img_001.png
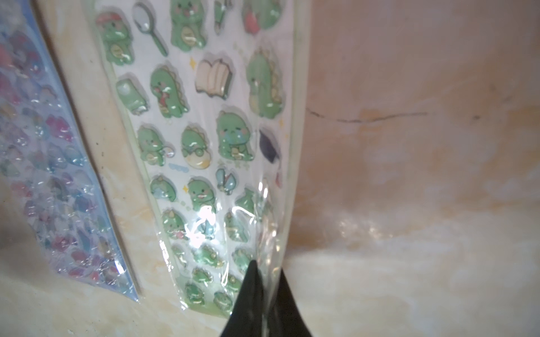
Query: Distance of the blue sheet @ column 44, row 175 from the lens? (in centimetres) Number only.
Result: 12.8
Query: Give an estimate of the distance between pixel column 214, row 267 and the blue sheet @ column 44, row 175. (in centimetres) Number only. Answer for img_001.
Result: 13.1
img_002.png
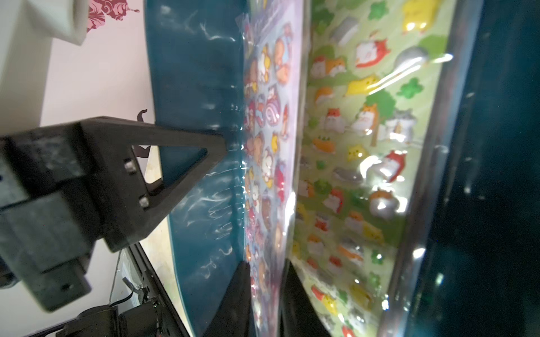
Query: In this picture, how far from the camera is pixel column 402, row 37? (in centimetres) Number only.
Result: 6.9
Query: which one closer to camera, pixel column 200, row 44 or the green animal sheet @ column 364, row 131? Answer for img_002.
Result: green animal sheet @ column 364, row 131
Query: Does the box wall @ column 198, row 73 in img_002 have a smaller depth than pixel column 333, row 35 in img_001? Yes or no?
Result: No
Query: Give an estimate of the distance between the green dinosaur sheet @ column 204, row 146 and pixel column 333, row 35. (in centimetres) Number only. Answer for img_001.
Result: 6.4
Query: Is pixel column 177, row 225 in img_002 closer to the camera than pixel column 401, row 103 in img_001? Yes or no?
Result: No
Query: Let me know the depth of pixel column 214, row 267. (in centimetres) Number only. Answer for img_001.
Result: 11.3
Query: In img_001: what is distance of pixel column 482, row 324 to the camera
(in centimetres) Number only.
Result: 8.2
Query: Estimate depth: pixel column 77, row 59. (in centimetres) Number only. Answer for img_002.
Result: 43.5
